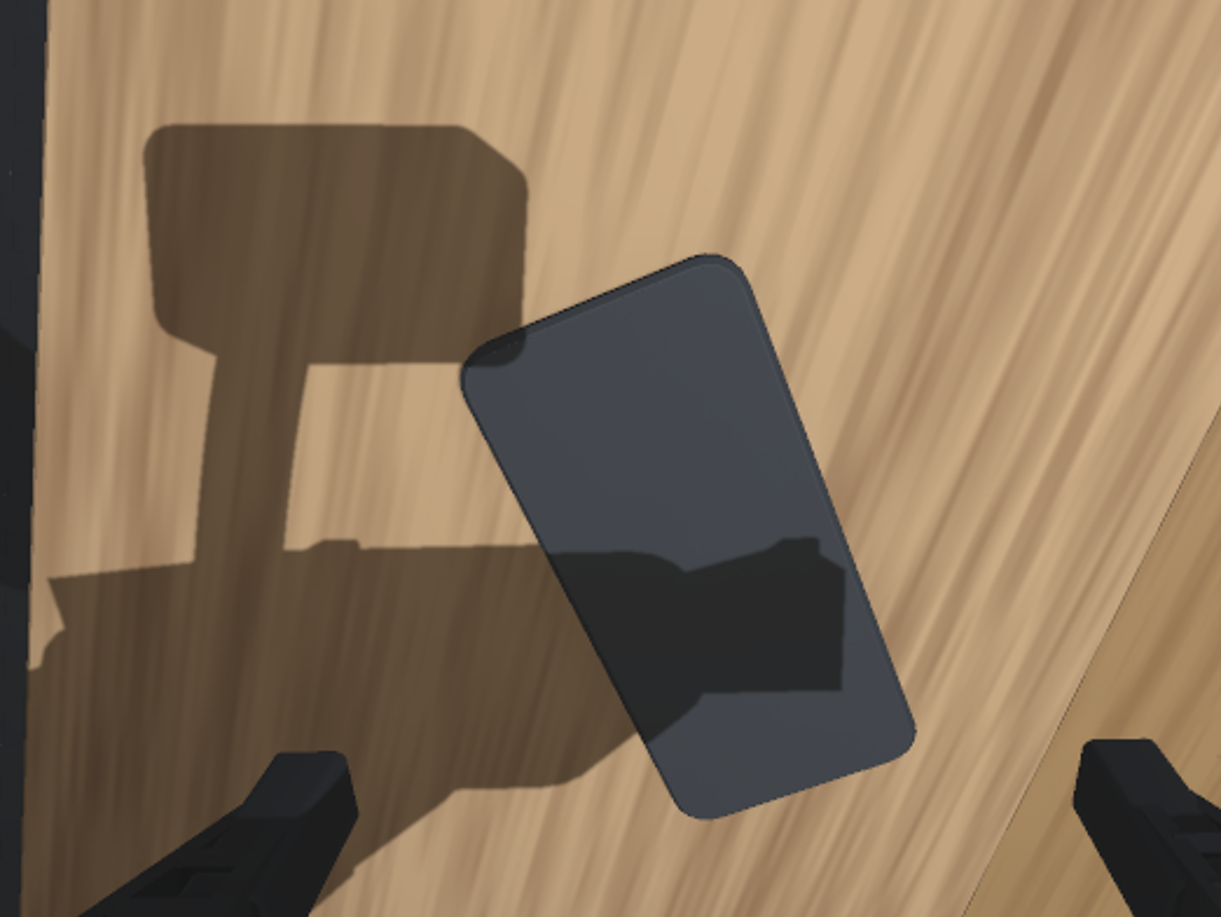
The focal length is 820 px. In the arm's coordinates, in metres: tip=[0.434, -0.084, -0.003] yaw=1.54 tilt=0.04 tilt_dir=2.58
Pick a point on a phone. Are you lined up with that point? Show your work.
Phone: pixel (693, 534)
Going straight down, the gripper lands at: (700, 490)
Error right in the picture ≈ -0.002 m
Error up in the picture ≈ -0.011 m
Picture right, in the arm's axes = (cos(yaw), sin(yaw)) = (cos(1.54), sin(1.54)) = (0.031, 1.000)
Picture up, in the arm's axes = (-sin(yaw), cos(yaw)) = (-1.000, 0.031)
Move = error right · picture right + error up · picture up = -0.002 · (0.031, 1.000) + (-0.011) · (-1.000, 0.031) = (0.011, -0.002) m
Goal = tip + move = (0.434, -0.084) + (0.011, -0.002) = (0.445, -0.086) m
Length of the move = √(0.011² + (-0.002)²) = 0.011 m
Lined up (within 0.02 m)? 0.011 < 0.02, so yes
